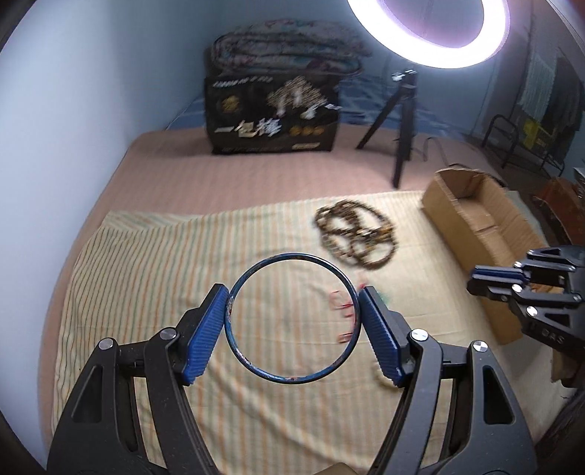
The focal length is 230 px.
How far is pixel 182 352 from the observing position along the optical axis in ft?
0.219

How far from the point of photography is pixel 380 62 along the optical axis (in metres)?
1.162

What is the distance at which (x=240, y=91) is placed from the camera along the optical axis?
0.318 m

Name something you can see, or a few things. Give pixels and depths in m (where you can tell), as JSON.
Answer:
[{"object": "striped cloth", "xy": [143, 292], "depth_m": 0.212}, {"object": "tripod", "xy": [403, 144], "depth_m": 0.327}, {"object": "pale wall", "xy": [68, 125]}, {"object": "black printed bag", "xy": [273, 118], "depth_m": 0.356}, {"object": "thin blue bangle", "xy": [291, 382]}]

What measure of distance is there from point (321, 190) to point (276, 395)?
0.279 meters

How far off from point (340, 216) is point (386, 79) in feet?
5.209

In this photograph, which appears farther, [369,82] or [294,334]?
[369,82]

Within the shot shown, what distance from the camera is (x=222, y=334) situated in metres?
0.199

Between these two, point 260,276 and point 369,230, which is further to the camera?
point 369,230

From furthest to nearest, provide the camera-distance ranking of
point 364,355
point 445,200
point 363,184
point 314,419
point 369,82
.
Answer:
point 369,82, point 363,184, point 445,200, point 364,355, point 314,419

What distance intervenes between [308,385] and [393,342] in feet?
0.456

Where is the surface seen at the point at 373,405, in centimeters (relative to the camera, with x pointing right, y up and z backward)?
(7.4, -15.4, -15.7)

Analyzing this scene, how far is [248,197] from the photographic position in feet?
1.054

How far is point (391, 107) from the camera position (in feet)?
1.069

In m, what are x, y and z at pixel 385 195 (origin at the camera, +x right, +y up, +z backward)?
(0.144, 0.065, -0.331)

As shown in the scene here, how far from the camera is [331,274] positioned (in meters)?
0.246

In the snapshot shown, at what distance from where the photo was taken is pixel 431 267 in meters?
0.251

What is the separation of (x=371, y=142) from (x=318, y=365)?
45.2 cm
